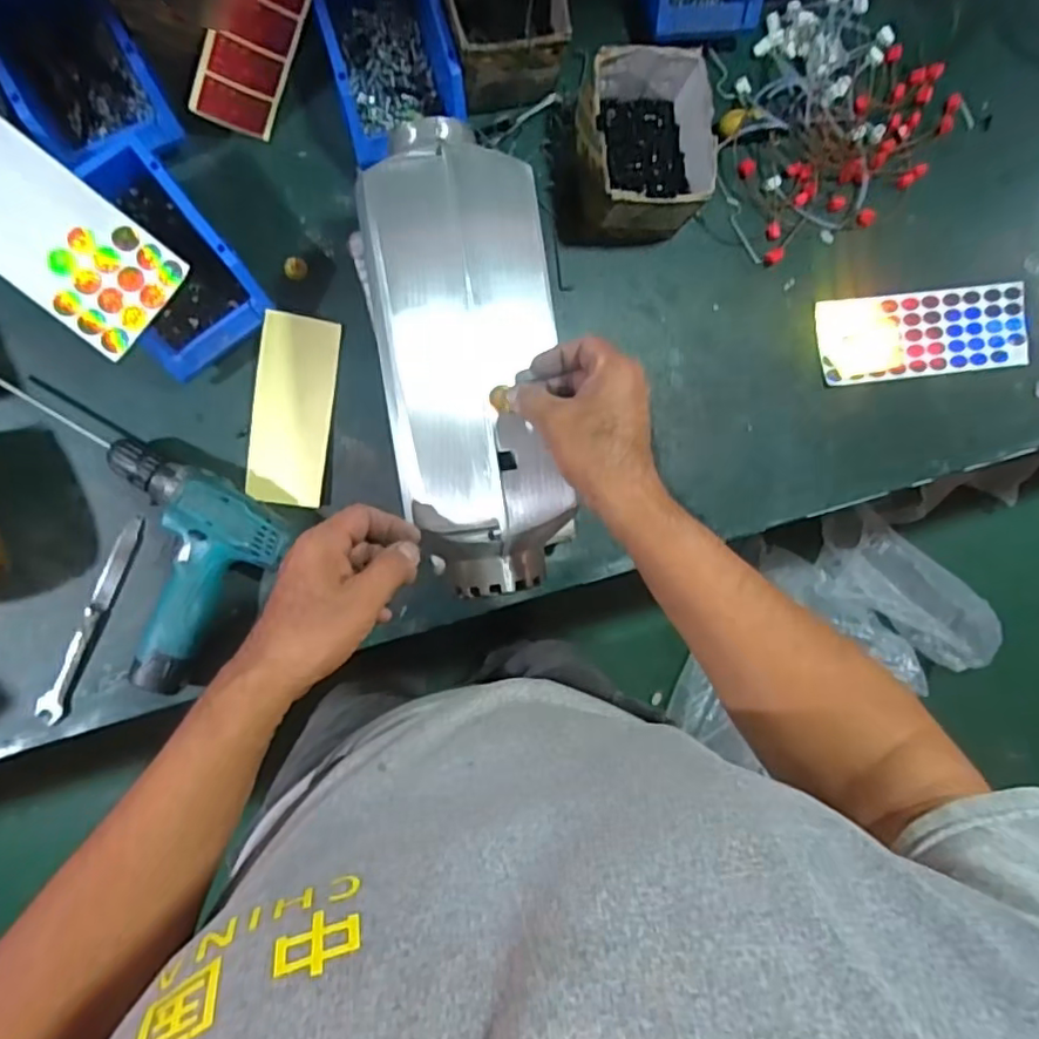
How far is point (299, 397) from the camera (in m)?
0.657
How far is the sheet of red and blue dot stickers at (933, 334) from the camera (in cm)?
78.3
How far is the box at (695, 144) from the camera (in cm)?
68.2
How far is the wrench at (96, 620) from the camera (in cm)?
65.3
